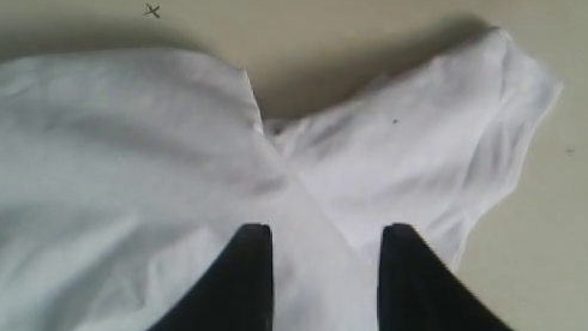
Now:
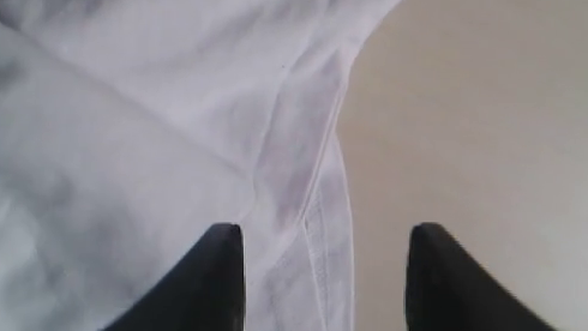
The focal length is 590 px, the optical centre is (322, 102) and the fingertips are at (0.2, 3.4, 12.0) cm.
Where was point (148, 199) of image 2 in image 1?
[333, 295]
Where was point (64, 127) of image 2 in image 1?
[297, 228]
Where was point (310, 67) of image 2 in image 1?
[441, 228]
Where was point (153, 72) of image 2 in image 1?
[346, 206]
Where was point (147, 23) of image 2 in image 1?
[351, 171]
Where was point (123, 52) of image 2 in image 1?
[333, 187]
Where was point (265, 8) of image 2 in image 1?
[423, 178]
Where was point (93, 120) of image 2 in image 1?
[314, 227]
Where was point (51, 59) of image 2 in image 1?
[297, 181]
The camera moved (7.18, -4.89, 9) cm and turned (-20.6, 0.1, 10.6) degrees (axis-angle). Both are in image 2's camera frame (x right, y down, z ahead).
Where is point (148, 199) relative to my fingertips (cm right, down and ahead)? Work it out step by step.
In image 1: (333, 295)
Lens distortion: small
With the camera's turn undone = (333, 295) rotated by (20.6, -0.1, -10.6) degrees = (346, 73)
Disparity in x = 346 − 148 = 198 px
Pixels from centre = 346 − 322 = 24 px
Depth = (focal length × move right − pixels from centre × move ahead) / disparity = (590 × 7.18 − 24 × 9) / 198 = (4236.2 − 216) / 198 = 4020.2 / 198 = 20.3 cm
Right of the camera = (x − centre x) × depth / focal length = (148 − 322) × 20.3 / 590 = -6.0 cm
Down from the camera = (y − centre y) × depth / focal length = (199 − 102) × 20.3 / 590 = 3.3 cm
From the fingertips = (right, down, depth) − fingertips = (-6.0, 3.3, 20.3) − (0.2, 3.4, 12.0) = (-6.2, -0.1, 8.3) cm
Between the fingers? no
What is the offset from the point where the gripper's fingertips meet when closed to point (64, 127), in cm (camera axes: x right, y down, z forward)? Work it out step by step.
In image 1: (297, 228)
Lens distortion: small
With the camera's turn undone = (297, 228) rotated by (20.6, -0.1, -10.6) degrees = (300, 17)
Disparity in x = 300 − 64 = 236 px
Pixels from centre = 300 − 322 = -22 px
Depth = (focal length × move right − pixels from centre × move ahead) / disparity = (590 × 7.18 − (-22) × 9) / 236 = (4236.2 − (-198)) / 236 = 4434.2 / 236 = 18.8 cm
Right of the camera = (x − centre x) × depth / focal length = (64 − 322) × 18.8 / 590 = -8.2 cm
Down from the camera = (y − centre y) × depth / focal length = (127 − 102) × 18.8 / 590 = 0.8 cm
From the fingertips = (right, down, depth) − fingertips = (-8.2, 0.8, 18.8) − (0.2, 3.4, 12.0) = (-8.4, -2.6, 6.8) cm
Between the fingers? no
